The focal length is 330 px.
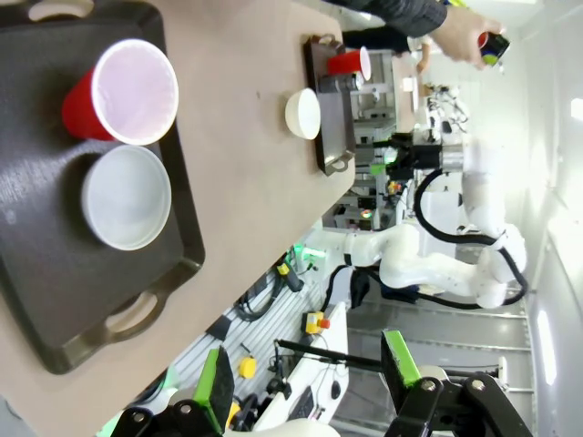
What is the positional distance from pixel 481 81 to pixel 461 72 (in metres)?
0.34

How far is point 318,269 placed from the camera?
1.35 m

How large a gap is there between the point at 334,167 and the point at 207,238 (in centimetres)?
54.1

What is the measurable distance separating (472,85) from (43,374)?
5.45m

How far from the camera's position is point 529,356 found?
3.08 meters

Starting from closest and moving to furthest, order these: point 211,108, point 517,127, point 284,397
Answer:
point 211,108, point 284,397, point 517,127

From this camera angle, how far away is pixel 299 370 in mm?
1184

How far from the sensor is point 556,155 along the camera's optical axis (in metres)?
3.06

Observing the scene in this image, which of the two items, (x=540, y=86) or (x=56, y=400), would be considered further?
(x=540, y=86)

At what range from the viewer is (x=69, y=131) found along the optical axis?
0.30 m

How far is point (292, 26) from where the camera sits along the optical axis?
2.334ft

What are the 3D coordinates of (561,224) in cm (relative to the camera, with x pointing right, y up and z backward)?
(324.1, 1.5, -289.9)

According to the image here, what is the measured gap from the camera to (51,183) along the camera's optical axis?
29.2 cm

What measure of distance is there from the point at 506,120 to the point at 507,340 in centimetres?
317.0

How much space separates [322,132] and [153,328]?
0.67 metres

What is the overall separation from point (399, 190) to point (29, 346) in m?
2.81

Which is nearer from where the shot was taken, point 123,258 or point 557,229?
point 123,258

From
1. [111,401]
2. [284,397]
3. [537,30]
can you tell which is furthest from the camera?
[537,30]

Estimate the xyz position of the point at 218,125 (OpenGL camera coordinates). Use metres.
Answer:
(-0.113, 0.172, -0.539)

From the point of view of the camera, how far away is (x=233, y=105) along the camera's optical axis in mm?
567

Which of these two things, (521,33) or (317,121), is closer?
(317,121)

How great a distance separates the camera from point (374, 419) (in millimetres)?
2800

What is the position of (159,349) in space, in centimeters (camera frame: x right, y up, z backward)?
(-19.6, -19.5, -47.1)
